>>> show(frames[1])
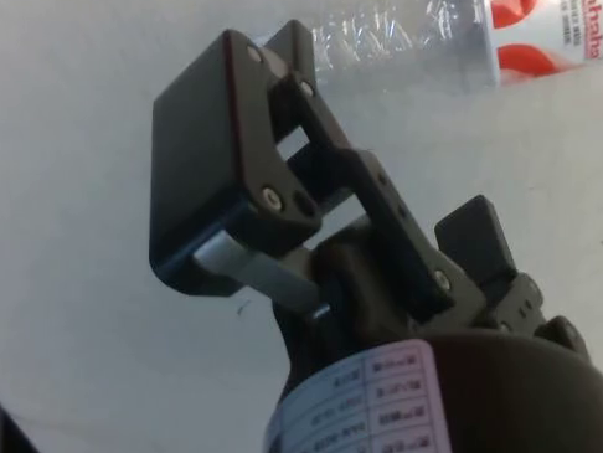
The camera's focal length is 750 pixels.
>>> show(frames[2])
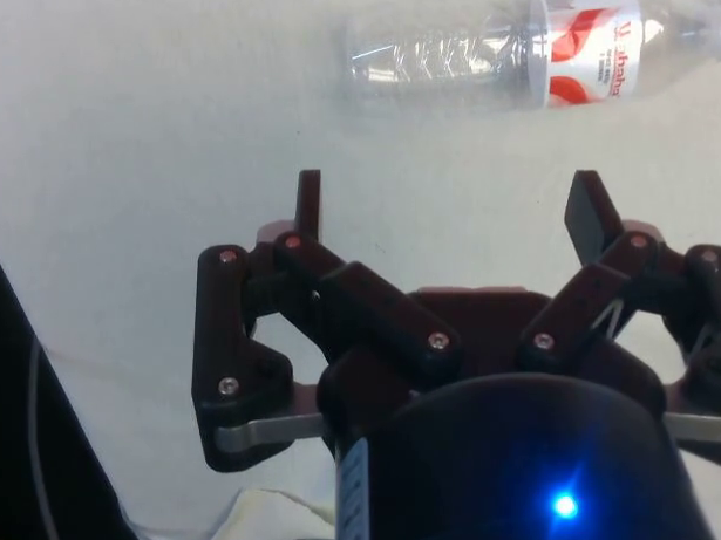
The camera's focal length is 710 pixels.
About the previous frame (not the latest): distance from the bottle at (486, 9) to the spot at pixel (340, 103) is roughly 11.4 centimetres
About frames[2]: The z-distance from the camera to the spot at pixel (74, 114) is 47.8 centimetres.
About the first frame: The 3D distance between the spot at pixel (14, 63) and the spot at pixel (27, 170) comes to 6.9 centimetres.
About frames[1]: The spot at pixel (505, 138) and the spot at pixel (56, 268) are 29.0 centimetres apart.
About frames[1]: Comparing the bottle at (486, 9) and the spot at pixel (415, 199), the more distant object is the spot at pixel (415, 199).
